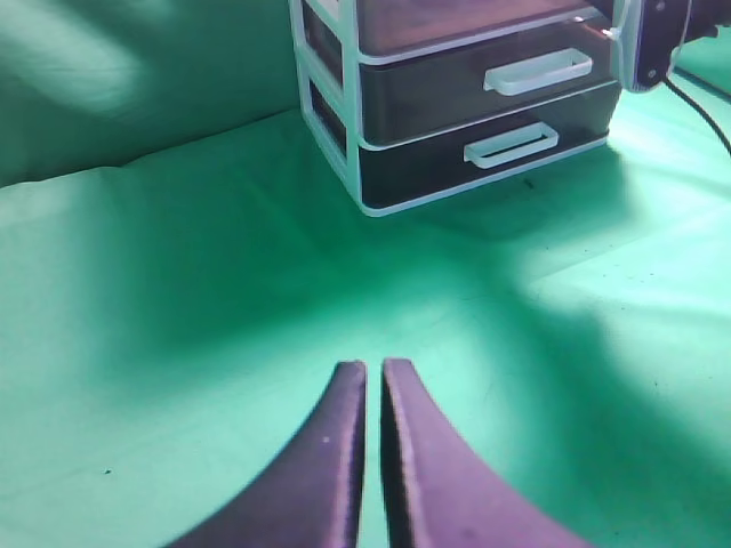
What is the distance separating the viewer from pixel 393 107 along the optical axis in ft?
1.735

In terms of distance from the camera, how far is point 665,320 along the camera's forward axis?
531 mm

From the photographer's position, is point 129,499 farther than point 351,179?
No

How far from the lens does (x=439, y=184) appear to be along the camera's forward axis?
2.093 feet

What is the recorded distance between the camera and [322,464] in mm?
79

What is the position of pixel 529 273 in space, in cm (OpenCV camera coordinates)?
(16.7, 1.9, 57.3)

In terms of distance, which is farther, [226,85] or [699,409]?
[226,85]

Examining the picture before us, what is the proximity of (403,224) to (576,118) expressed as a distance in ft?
0.782

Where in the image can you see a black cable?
(703, 112)

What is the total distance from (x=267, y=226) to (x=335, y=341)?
17.3 centimetres

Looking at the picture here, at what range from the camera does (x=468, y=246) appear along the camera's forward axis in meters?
0.602

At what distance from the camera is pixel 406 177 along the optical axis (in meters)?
0.608

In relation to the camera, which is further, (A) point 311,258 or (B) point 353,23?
(A) point 311,258

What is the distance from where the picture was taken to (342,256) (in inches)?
23.44

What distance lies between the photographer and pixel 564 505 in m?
0.423

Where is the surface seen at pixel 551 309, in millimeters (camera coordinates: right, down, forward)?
(179, 53, 542)

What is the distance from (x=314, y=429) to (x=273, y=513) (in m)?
0.022

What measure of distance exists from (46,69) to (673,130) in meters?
0.742
